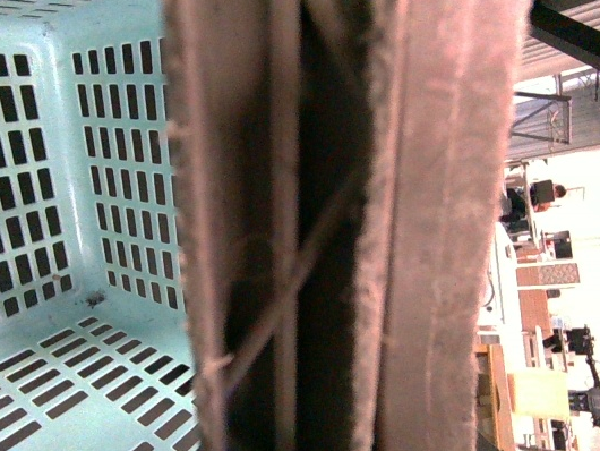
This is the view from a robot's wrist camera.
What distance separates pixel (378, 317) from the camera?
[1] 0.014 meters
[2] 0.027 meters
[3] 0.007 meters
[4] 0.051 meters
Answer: 4
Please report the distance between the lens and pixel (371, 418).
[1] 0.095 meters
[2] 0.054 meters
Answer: 2
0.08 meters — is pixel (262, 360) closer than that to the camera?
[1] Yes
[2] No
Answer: 1
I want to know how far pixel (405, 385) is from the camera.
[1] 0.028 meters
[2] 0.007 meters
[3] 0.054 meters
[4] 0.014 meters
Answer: 3
